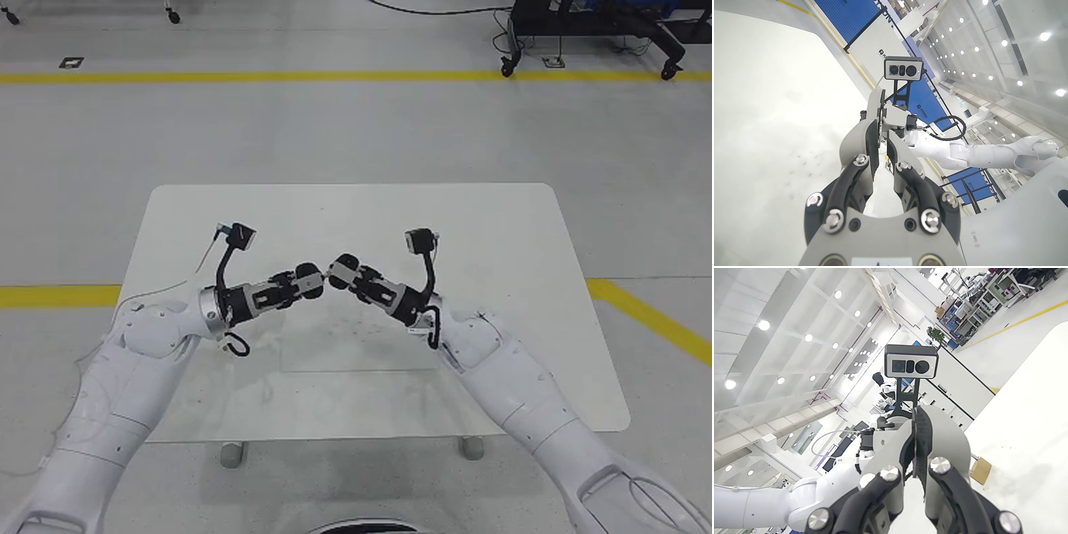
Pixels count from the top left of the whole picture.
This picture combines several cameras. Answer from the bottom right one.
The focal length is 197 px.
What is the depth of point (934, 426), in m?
0.114
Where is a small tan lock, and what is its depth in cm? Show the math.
Location: (980, 471)
Edge pixels: (976, 481), (985, 460)
Apparent span = sqrt((985 - 976)**2 + (481 - 460)**2) = 23 px
Physical span ~ 4.6 cm
Depth = focal length * physical span / apparent span = 197 * 4.6 / 23 = 39.4 cm
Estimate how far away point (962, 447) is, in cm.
10.5
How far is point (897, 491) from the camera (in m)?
0.093
